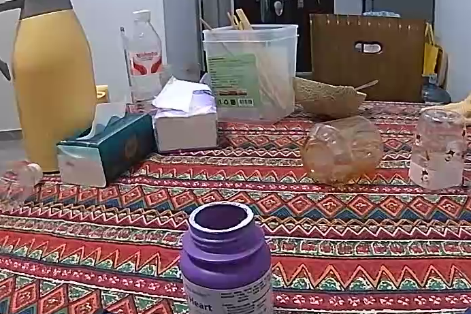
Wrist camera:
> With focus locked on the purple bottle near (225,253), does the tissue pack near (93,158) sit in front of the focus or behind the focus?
behind the focus
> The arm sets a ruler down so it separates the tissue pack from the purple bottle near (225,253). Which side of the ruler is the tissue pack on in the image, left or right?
left
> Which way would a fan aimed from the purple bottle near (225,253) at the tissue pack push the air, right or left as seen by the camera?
left
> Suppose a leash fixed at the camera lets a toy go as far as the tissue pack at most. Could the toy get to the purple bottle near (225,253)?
yes
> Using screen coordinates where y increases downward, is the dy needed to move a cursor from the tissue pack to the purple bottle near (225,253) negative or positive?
positive
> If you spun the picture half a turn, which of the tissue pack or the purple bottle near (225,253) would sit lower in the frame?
the tissue pack
